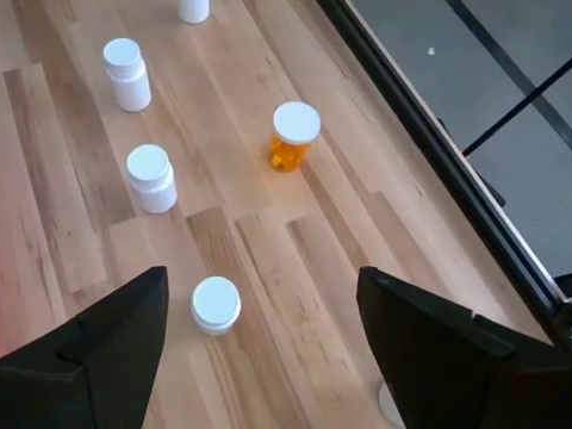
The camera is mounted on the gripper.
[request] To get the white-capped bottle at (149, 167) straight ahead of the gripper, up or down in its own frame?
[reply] down
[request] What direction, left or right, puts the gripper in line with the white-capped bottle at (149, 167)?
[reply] left
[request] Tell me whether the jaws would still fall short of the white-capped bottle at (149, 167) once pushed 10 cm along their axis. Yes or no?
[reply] yes
